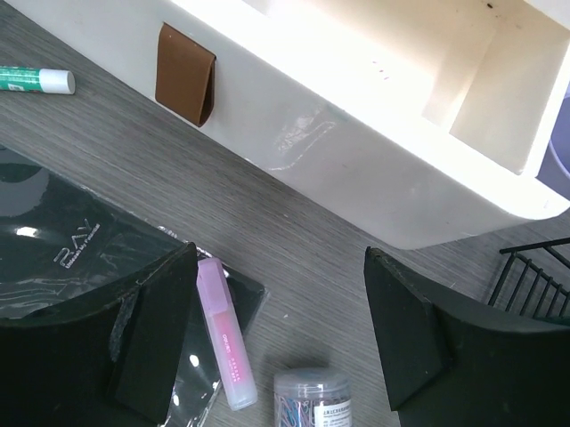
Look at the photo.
Estimate depth: the spot at pixel (484, 321).
=> 0.070 metres.
What is the direct line distance between the spot at pixel (484, 321) and the spot at pixel (209, 285)?
=> 0.235 metres.
Estimate the camera's range to the spot at pixel (179, 108).
=> 0.133 metres.
